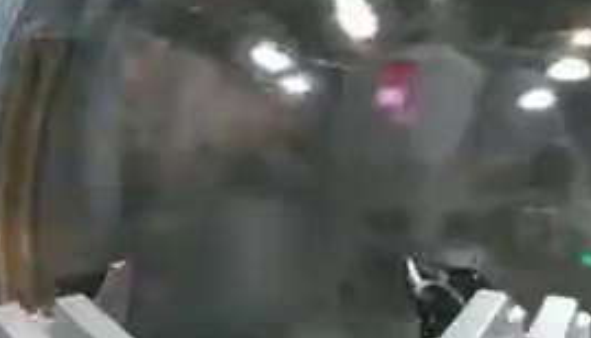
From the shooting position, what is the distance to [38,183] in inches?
17.80

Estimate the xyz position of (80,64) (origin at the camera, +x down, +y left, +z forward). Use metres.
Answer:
(-0.065, 0.136, 0.445)

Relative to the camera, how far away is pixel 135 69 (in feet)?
1.45

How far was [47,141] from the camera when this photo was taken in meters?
0.45

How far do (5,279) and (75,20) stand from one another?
0.17 meters

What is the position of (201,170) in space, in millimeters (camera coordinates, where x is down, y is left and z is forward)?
(0, 56, 427)

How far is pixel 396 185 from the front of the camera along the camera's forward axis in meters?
0.38

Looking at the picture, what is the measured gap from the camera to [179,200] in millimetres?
432

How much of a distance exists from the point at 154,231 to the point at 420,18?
0.654 feet

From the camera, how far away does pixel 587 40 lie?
0.34 m

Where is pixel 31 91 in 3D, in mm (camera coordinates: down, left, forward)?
(-48, 164, 438)

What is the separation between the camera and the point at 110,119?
0.45 m

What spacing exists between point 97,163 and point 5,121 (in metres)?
0.06

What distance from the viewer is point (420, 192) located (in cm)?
37.6

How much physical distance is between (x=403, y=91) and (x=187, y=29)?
13.6 centimetres

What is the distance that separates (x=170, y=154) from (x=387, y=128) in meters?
0.13

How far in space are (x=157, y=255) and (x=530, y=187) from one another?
216 millimetres

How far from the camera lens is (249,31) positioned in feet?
1.35
